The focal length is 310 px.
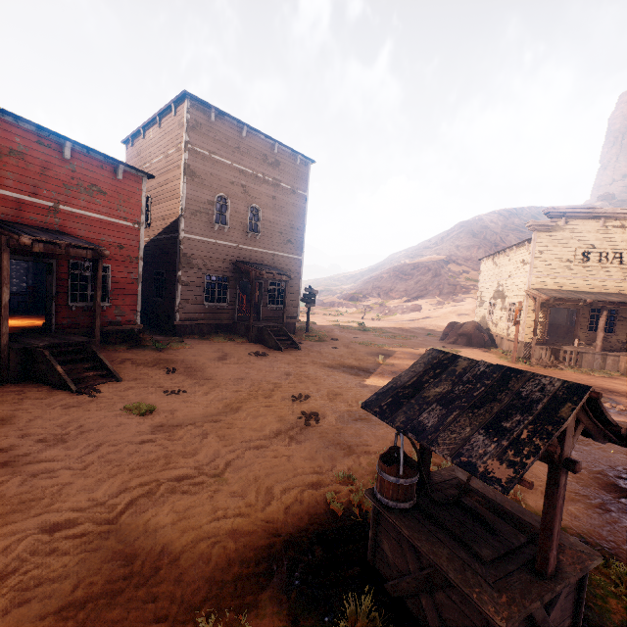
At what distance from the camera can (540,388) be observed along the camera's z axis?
2.47 m

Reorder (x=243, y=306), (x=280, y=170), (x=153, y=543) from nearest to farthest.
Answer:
1. (x=153, y=543)
2. (x=280, y=170)
3. (x=243, y=306)

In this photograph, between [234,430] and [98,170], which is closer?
[234,430]

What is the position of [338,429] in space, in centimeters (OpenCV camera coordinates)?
(52, 244, 658)

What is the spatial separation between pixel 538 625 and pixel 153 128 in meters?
21.1

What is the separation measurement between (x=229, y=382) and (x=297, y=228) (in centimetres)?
1275

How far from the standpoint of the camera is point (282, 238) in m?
18.8

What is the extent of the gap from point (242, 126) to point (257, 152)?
4.43ft

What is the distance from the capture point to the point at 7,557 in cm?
311

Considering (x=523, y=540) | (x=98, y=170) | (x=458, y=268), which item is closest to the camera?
(x=523, y=540)

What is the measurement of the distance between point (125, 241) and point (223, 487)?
11182 mm

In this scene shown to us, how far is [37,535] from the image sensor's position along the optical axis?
11.1 feet

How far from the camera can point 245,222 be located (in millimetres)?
16812

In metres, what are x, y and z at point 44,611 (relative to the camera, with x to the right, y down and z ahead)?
(-2.30, 2.56, 2.69)

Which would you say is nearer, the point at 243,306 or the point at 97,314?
the point at 97,314

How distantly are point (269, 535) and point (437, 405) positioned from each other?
102 inches

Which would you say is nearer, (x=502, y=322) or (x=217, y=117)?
(x=217, y=117)

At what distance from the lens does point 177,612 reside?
2.77m

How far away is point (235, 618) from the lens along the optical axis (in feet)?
9.05

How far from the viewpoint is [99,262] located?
9539 mm

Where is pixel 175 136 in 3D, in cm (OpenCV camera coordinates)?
(-645, -829, 1470)

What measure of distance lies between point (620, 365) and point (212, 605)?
21478 mm

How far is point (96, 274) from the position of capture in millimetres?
9547
